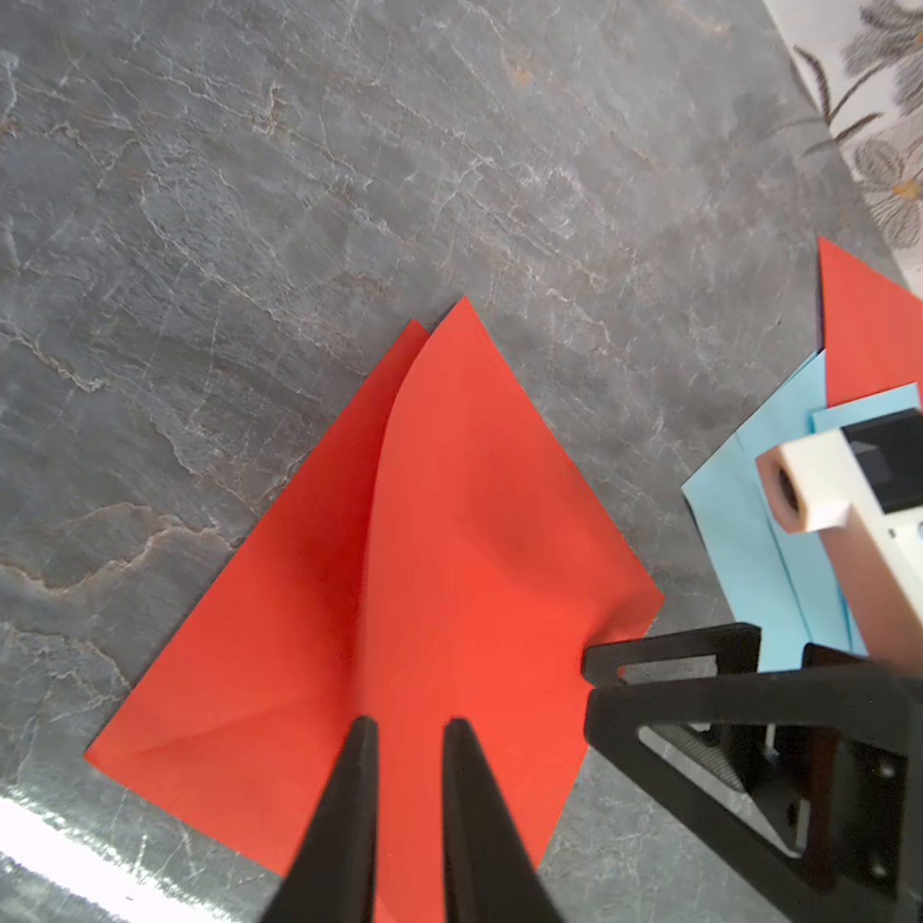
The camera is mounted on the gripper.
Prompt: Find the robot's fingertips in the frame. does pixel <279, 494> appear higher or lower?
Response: Pixel <279, 494> is higher in the frame.

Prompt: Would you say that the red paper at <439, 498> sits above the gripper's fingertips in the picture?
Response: Yes.

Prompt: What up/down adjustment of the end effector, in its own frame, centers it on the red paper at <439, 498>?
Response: The gripper should go 2.9 cm down.

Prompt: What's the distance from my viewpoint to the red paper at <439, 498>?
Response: It's 22.6 cm away.

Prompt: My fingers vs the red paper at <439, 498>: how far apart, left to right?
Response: Close to 1.6 cm to the right.

